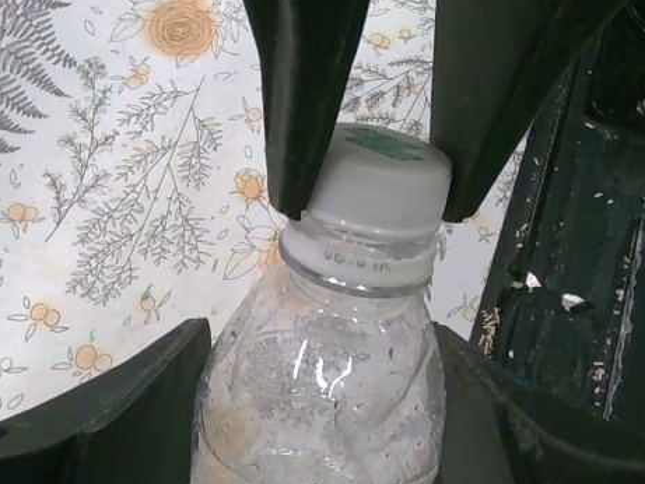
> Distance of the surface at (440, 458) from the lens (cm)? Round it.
It's 12 cm away.
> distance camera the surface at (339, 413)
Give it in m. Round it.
It's 0.11 m away.
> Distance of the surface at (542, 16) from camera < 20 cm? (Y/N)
Y
